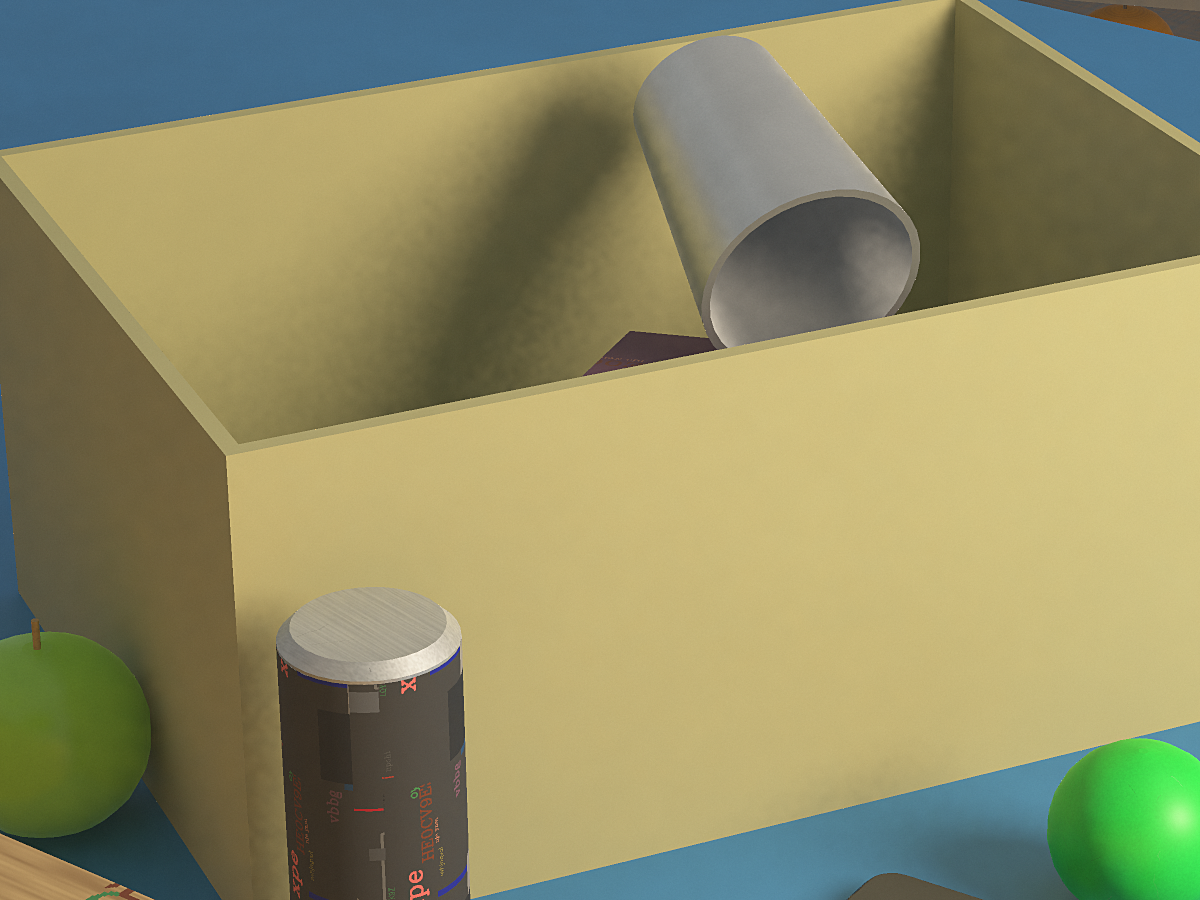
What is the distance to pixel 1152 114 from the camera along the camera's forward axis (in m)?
1.408

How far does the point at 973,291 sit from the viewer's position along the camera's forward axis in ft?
5.089

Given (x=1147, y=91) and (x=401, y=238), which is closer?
(x=401, y=238)

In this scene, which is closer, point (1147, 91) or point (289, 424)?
point (289, 424)

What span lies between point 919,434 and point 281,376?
290 mm

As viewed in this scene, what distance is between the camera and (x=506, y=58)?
1.949 m

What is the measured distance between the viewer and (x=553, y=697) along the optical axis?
4.127 ft

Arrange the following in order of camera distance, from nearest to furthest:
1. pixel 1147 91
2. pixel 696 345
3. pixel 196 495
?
pixel 196 495 < pixel 696 345 < pixel 1147 91

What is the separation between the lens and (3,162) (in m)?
1.383

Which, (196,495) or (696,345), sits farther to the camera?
(696,345)

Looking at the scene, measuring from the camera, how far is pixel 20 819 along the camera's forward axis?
1287 mm

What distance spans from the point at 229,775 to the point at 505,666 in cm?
9.1

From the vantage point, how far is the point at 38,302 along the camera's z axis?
1354mm

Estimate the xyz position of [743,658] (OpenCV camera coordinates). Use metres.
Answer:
(0.045, 0.066, 1.281)

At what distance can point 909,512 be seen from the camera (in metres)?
1.285

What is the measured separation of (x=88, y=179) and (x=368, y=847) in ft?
1.112

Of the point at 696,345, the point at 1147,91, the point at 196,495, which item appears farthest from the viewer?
the point at 1147,91

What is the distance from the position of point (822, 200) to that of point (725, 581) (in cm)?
20.2

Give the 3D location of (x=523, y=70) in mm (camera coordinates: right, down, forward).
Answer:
(-27, -136, 1457)

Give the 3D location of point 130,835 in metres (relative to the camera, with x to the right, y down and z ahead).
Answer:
(-0.152, 0.125, 1.313)

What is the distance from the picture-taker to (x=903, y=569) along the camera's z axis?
129.3 centimetres

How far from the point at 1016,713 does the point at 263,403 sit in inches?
12.15

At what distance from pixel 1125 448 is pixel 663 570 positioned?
164mm
